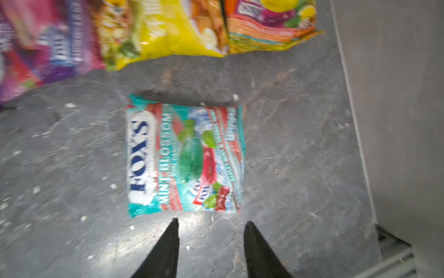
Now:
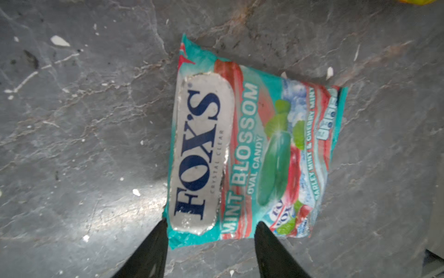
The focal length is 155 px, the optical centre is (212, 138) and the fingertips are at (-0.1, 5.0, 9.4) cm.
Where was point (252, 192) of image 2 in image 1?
[174, 175]
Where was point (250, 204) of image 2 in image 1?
[175, 183]
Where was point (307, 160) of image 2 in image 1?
[221, 155]
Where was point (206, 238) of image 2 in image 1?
[151, 208]
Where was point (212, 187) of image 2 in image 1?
[148, 173]
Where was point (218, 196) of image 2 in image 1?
[153, 178]
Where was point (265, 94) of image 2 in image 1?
[176, 117]
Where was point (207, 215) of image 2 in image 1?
[147, 191]
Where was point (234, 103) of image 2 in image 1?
[157, 124]
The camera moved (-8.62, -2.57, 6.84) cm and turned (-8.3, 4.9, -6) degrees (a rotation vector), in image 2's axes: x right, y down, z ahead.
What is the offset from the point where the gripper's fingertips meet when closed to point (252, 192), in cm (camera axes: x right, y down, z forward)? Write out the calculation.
Same point in image 1: (174, 175)
Lens distortion: small
Without the rotation = (174, 175) rotated by (8.3, -4.9, 6) degrees = (158, 148)
Shift in x = 158 - 252 = -94 px
Pixels from centre = 158 - 212 = -54 px
Depth = (focal length × move right - pixels from centre × move ahead) / shift = (155 × (-8.62) - (-54) × 6.84) / (-94) = (-1336.1 - (-369.36)) / (-94) = -966.74 / (-94) = 10.3 cm
Right of the camera ≈ 2.7 cm
Down from the camera ≈ 3.3 cm
From the fingertips = (right, down, depth) - fingertips = (2.7, 3.3, 10.3) - (-0.1, 5.0, 9.4) = (2.8, -1.7, 0.9) cm
Would closing now pinch that exact spot? no
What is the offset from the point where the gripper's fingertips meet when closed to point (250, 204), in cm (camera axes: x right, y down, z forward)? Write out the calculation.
Same point in image 1: (175, 183)
Lens distortion: small
Without the rotation = (175, 183) rotated by (8.3, -4.9, 6) degrees = (159, 156)
Shift in x = 159 - 250 = -91 px
Pixels from centre = 159 - 212 = -53 px
Depth = (focal length × move right - pixels from centre × move ahead) / shift = (155 × (-8.62) - (-53) × 6.84) / (-91) = (-1336.1 - (-362.52)) / (-91) = -973.58 / (-91) = 10.7 cm
Right of the camera ≈ 2.7 cm
Down from the camera ≈ 4.2 cm
From the fingertips = (right, down, depth) - fingertips = (2.7, 4.2, 10.7) - (-0.1, 5.0, 9.4) = (2.8, -0.8, 1.3) cm
Would closing now pinch that exact spot? maybe
